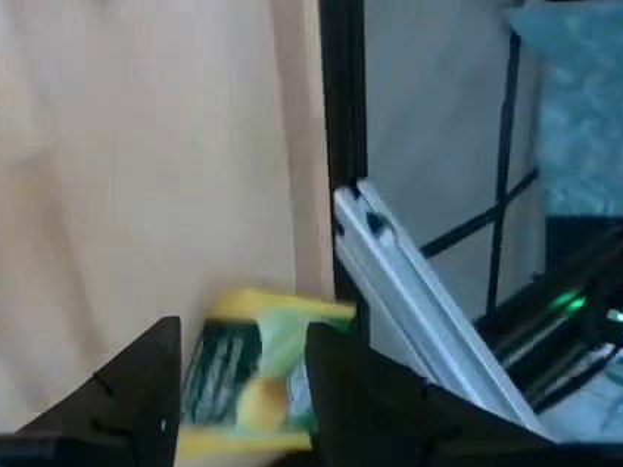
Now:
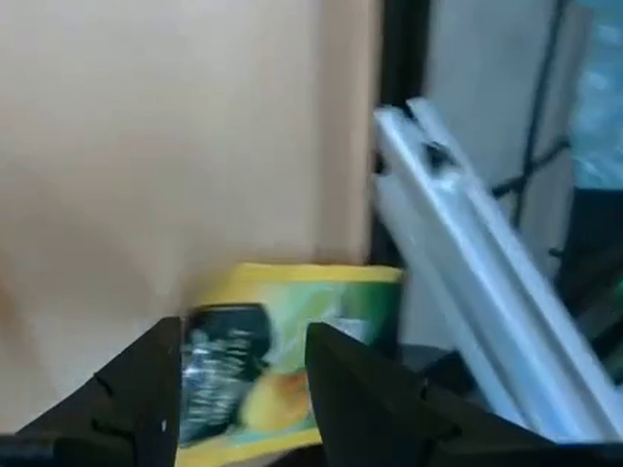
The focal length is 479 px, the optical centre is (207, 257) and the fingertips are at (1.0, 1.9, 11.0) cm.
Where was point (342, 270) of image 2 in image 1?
[314, 302]
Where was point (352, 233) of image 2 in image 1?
[324, 272]
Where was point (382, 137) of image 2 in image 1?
[337, 209]
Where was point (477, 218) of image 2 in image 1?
[409, 265]
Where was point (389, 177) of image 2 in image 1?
[344, 236]
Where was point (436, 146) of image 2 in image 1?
[377, 215]
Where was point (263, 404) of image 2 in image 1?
[254, 404]
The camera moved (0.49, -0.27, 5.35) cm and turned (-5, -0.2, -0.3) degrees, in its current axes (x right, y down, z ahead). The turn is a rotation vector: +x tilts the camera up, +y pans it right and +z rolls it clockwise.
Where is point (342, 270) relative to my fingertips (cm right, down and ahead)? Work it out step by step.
Same point in image 1: (314, 302)
Lens distortion: small
Corrected for the turn = (314, 302) rotated by (5, 0.2, 0.3) degrees = (315, 261)
Parallax in x = 315 - 342 = -27 px
Pixels from centre = 315 - 207 = 108 px
Depth = (focal length * move right - pixels from centre * move ahead) / parallax = (479 * 0.49 - 108 * 5.35) / (-27) = (234.71 - 577.8) / (-27) = -343.09 / (-27) = 12.7 cm
Right of the camera = (x - centre x) * depth / focal length = (342 - 207) * 12.7 / 479 = 3.6 cm
Down from the camera = (y - centre y) * depth / focal length = (270 - 257) * 12.7 / 479 = 0.3 cm
From the fingertips = (right, down, depth) - fingertips = (3.6, 0.3, 12.7) - (1.0, 1.9, 11.0) = (2.6, -1.6, 1.7) cm
Between the fingers? no
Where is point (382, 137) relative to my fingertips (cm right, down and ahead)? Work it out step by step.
Same point in image 1: (337, 209)
Lens distortion: small
Corrected for the turn = (337, 209) rotated by (5, 0.2, 0.3) degrees = (341, 167)
Parallax in x = 341 - 382 = -41 px
Pixels from centre = 341 - 207 = 134 px
Depth = (focal length * move right - pixels from centre * move ahead) / parallax = (479 * 0.49 - 134 * 5.35) / (-41) = (234.71 - 716.9) / (-41) = -482.19 / (-41) = 11.8 cm
Right of the camera = (x - centre x) * depth / focal length = (382 - 207) * 11.8 / 479 = 4.3 cm
Down from the camera = (y - centre y) * depth / focal length = (137 - 257) * 11.8 / 479 = -3.0 cm
From the fingertips = (right, down, depth) - fingertips = (4.3, -3.0, 11.8) - (1.0, 1.9, 11.0) = (3.3, -4.9, 0.8) cm
Between the fingers? no
